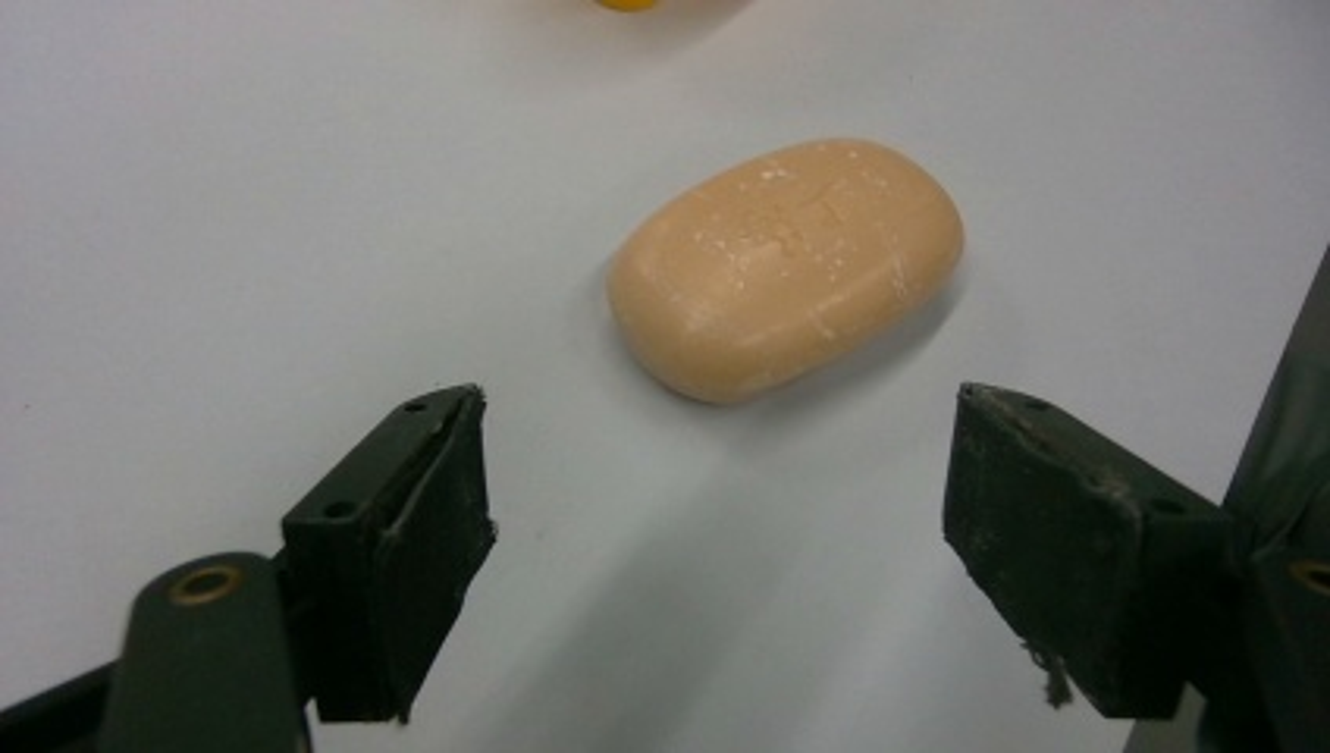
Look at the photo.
How long do you think the peach-coloured soap bar is?
a: 3.4 inches
b: 7.2 inches
c: 15.0 inches
d: 31.5 inches
a
In this picture, how far from the camera is the peach-coloured soap bar?
a: 9.6 inches
b: 5.9 inches
c: 3.6 inches
b
How much distance separates the camera from the white table sheet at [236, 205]?
a: 10.4 inches
b: 7.4 inches
b
